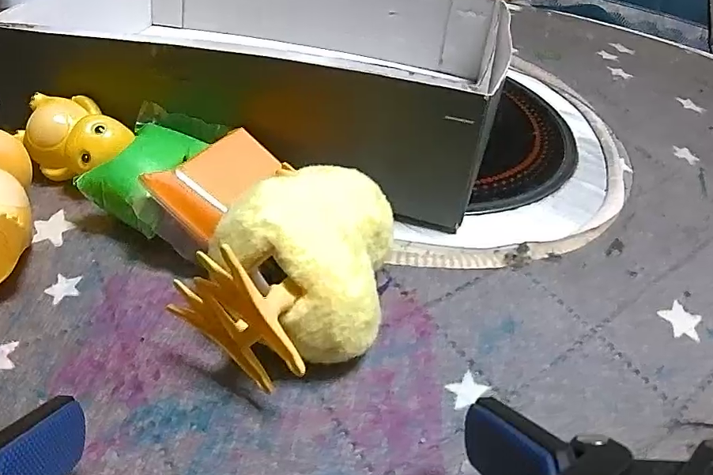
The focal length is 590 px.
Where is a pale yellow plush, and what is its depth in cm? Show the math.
Position in the image: (324, 221)
Endpoints: (260, 182), (380, 317)
Apparent span = √((380 − 260)² + (317 − 182)²) = 181 px
Actual span ≈ 6.1 cm
Depth = focal length × actual span ÷ apparent span = 590 × 6.1 ÷ 181 = 19.9 cm
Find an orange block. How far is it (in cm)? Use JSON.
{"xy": [201, 189], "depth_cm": 23.1}
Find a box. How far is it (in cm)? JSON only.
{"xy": [373, 71], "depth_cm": 24.5}
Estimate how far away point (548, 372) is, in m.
0.202
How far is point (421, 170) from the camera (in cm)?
26.5
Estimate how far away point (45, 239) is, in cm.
26.2
